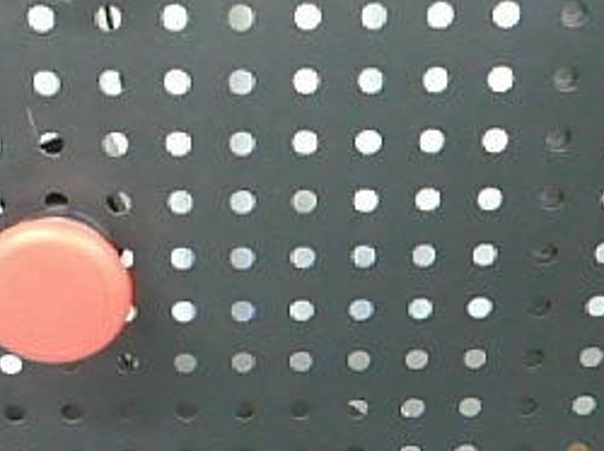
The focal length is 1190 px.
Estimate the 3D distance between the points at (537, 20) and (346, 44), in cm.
4.6
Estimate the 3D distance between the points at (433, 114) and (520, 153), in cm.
2.5
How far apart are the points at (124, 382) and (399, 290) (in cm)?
7.9
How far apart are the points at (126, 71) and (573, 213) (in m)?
0.119
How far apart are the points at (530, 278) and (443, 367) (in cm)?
3.4
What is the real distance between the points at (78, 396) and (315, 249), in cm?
7.8
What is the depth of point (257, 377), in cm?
32.6
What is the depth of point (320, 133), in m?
0.294
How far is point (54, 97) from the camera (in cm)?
29.0
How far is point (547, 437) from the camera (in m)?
0.336
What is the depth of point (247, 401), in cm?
32.8
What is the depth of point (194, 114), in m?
0.293
